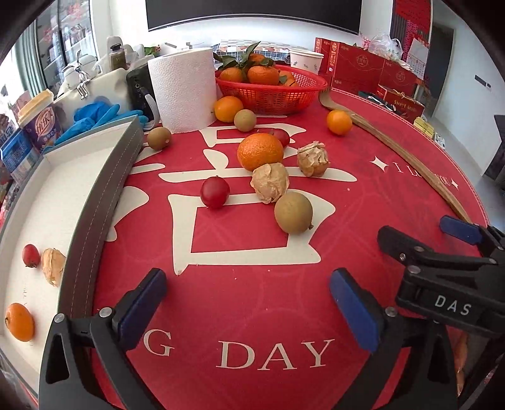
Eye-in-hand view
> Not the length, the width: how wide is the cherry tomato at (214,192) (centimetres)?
2.0 centimetres.
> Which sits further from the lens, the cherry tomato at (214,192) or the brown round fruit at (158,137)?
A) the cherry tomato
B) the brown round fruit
B
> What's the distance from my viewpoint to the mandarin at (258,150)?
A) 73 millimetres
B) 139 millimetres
B
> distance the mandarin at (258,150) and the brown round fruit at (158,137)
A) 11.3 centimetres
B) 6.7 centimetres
A
